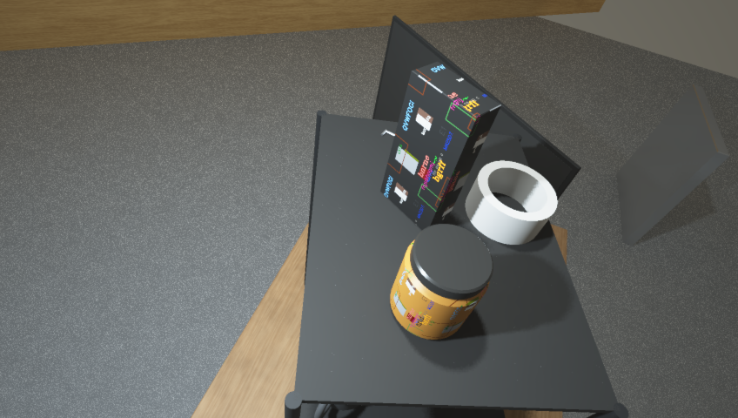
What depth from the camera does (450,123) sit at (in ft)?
1.322

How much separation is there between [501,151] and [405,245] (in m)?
0.253

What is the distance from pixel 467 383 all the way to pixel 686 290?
250.8cm

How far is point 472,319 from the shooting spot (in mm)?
444

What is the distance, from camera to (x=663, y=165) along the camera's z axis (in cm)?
230.7

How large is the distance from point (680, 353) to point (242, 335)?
214.1cm

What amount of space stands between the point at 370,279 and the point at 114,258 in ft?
5.996

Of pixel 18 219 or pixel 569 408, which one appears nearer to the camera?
pixel 569 408

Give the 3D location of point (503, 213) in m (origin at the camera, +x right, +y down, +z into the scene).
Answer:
(0.157, 0.006, 0.487)

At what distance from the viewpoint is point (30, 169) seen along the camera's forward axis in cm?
211.6

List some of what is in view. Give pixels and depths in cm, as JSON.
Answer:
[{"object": "box", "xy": [436, 143], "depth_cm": 42.9}, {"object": "jar", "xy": [440, 280], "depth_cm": 35.4}]

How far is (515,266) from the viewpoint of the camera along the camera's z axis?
0.499 m

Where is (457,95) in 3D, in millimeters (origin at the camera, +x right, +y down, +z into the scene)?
(84, -108, 395)

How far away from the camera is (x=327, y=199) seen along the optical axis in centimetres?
52.0

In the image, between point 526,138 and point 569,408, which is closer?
point 569,408

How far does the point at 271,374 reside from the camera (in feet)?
2.831

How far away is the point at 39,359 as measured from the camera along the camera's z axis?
156.1 centimetres

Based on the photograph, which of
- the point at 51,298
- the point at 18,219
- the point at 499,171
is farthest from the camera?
the point at 18,219
